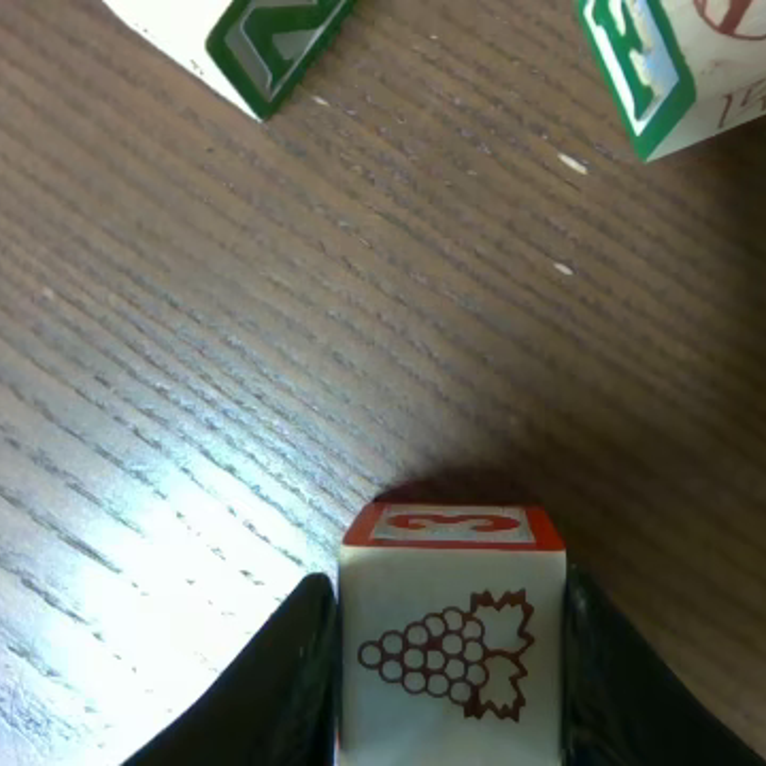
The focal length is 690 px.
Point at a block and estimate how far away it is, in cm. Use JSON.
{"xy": [450, 567], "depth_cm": 8.6}
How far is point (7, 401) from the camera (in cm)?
12.2
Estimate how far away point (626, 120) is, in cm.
11.4
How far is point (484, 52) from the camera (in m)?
0.118
